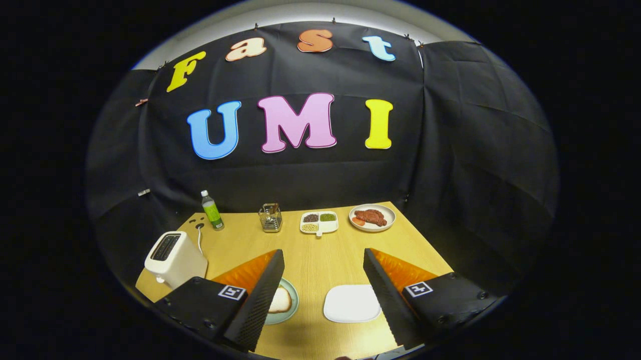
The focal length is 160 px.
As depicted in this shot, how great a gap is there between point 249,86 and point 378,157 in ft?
2.635

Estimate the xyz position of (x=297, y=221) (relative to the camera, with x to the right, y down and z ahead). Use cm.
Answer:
(-12.4, 17.9, 72.3)

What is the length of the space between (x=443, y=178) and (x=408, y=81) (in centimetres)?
70.8

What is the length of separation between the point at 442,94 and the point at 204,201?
4.625 feet

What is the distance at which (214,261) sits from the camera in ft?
1.422

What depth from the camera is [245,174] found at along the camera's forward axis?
771 mm

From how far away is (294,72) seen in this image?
0.603m

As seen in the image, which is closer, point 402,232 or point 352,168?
point 402,232

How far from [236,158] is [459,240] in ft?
4.320

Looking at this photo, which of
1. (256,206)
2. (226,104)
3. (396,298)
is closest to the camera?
(396,298)

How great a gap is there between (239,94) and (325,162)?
60.8 centimetres

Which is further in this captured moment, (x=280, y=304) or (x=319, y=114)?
(x=319, y=114)

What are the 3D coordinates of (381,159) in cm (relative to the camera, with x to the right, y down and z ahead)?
(30.8, -17.0, 85.2)

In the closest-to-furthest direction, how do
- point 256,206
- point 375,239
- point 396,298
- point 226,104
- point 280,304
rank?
1. point 396,298
2. point 280,304
3. point 375,239
4. point 226,104
5. point 256,206

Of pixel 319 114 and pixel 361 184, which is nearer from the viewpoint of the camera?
pixel 319 114

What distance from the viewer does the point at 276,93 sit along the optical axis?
2.087ft

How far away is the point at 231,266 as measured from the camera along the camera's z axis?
1.404ft

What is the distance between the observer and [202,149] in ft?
2.208

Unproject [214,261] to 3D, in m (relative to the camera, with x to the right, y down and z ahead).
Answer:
(-0.402, 0.311, 0.437)

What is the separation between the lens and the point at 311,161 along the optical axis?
2.617ft

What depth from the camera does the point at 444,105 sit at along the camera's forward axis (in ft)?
2.095

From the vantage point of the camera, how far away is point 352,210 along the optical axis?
2.399ft

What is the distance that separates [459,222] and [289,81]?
122.7cm
